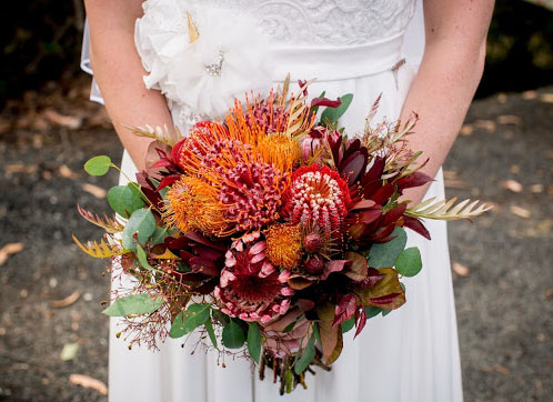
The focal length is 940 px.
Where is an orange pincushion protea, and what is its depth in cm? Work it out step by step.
Position in the image: (194, 207)
Endpoints: (169, 190), (225, 229)
Apparent size = √((225 − 169)² + (229 − 190)²) = 68 px
True size ≈ 7.6 cm
Depth = focal length × true size ÷ apparent size = 940 × 7.6 ÷ 68 = 105.1 cm
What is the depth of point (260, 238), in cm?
103.9
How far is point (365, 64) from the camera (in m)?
1.353
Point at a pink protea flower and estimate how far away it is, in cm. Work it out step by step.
Position in the image: (252, 283)
Endpoints: (238, 240), (264, 322)
Apparent size = √((264 − 238)² + (322 − 240)²) = 86 px
True size ≈ 9.5 cm
Depth = focal length × true size ÷ apparent size = 940 × 9.5 ÷ 86 = 103.8 cm
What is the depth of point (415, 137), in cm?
129.5
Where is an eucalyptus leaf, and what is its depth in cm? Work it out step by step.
Position in the image: (134, 304)
Endpoints: (102, 311), (163, 300)
Apparent size = √((163 − 102)² + (311 − 300)²) = 62 px
True size ≈ 7.2 cm
Depth = focal length × true size ÷ apparent size = 940 × 7.2 ÷ 62 = 109.2 cm
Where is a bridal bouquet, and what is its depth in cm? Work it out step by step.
Position in the image: (268, 231)
Endpoints: (84, 251), (484, 204)
Apparent size = √((484 − 84)² + (251 − 204)²) = 403 px
True size ≈ 45.5 cm
Depth = focal length × true size ÷ apparent size = 940 × 45.5 ÷ 403 = 106.1 cm
